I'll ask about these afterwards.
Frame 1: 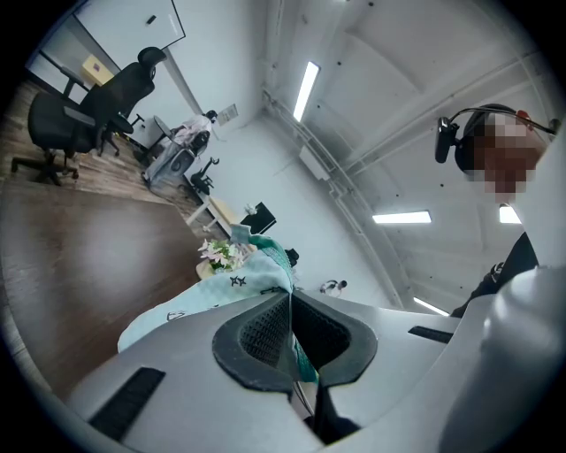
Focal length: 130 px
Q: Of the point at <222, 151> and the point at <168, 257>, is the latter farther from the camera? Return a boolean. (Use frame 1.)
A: False
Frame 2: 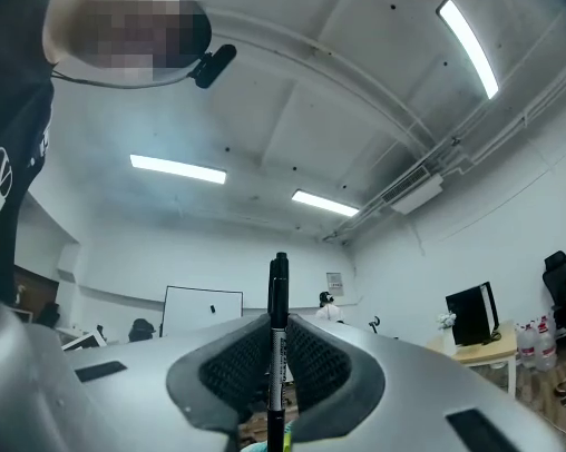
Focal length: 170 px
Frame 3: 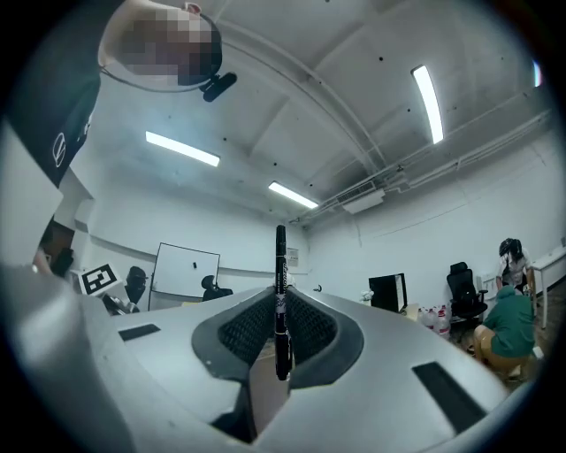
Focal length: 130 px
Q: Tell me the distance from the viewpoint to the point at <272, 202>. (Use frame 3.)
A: Around 385 centimetres
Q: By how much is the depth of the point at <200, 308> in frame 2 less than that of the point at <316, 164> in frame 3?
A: 41 centimetres
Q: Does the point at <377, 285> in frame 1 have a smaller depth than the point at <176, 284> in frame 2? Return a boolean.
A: False
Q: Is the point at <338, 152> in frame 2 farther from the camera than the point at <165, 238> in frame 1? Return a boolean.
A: True
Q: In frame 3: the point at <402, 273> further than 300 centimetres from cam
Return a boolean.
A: False
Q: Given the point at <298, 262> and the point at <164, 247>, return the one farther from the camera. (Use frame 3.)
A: The point at <298, 262>
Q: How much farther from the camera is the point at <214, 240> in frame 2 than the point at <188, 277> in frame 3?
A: 93 centimetres
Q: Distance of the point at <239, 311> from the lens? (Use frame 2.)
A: Around 254 centimetres
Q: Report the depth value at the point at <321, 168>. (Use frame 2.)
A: Around 280 centimetres
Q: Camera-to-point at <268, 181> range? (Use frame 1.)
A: Around 353 centimetres
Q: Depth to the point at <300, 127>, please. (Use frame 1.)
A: Around 295 centimetres
